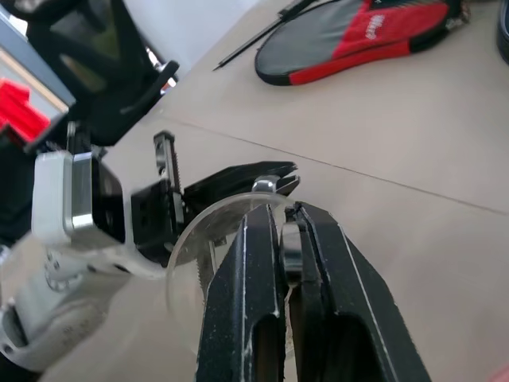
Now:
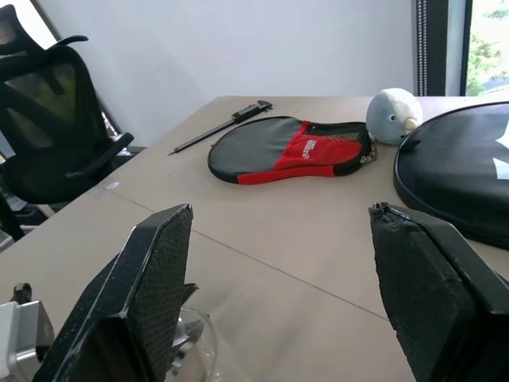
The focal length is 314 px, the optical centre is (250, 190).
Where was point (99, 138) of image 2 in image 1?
[145, 72]
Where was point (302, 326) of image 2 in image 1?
[378, 225]
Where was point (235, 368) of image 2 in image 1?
hidden
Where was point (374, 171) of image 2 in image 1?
[467, 37]
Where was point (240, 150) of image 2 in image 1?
[290, 46]
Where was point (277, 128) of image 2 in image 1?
[332, 13]
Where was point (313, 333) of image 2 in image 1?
[393, 230]
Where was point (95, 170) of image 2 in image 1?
[146, 103]
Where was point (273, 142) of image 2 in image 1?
[330, 30]
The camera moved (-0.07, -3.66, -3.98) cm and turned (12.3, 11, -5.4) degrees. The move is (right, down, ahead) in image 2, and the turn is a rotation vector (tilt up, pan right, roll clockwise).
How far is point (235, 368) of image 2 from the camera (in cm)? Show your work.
Match in image 1: hidden, so can't triangulate
Depth by eye ≈ 26.0 cm
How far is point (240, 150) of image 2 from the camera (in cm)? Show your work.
Match in image 1: (290, 46)
Lens distortion: small
Without the rotation = (290, 46) rotated by (-12.3, -11, 5.4) degrees = (238, 124)
Shift in y = 124 − 150 = -26 px
Pixels from centre = 124 − 190 = -66 px
Depth = (focal length × move down − pixels from centre × move ahead) / shift = (314 × (-3.66) − (-66) × (-3.98)) / (-26) = (-1149.24 − 262.68) / (-26) = -1411.92 / (-26) = 54.3 cm
